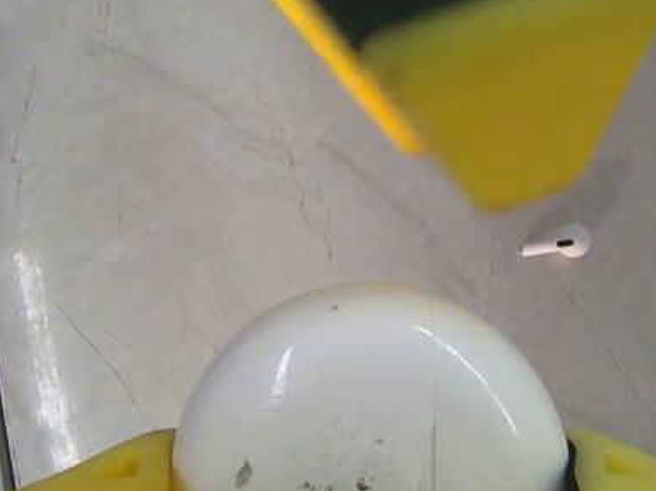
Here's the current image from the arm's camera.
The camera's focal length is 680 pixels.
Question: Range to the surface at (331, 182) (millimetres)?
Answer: The camera is 326 millimetres from the surface at (331, 182).

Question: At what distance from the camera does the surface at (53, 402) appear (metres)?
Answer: Looks like 0.292 metres.

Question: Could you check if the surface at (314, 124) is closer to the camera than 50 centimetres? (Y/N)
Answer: Y

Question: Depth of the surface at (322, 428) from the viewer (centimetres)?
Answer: Estimated at 7.5 centimetres.

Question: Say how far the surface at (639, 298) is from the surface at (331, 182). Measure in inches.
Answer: I'd say 6.1 inches.

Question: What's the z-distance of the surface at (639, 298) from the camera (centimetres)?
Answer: 31.0 centimetres, roughly.

